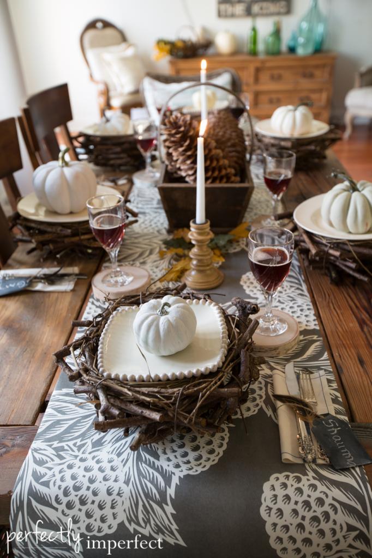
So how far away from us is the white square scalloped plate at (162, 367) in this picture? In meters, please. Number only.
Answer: 1.094
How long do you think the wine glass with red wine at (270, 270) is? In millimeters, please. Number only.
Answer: 191
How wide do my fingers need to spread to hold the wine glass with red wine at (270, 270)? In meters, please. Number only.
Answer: 0.065
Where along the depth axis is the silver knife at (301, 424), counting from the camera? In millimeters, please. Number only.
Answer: 1080
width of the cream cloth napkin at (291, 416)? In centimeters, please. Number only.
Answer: 9.0
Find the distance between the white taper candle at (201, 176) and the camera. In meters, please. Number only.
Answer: 1.333
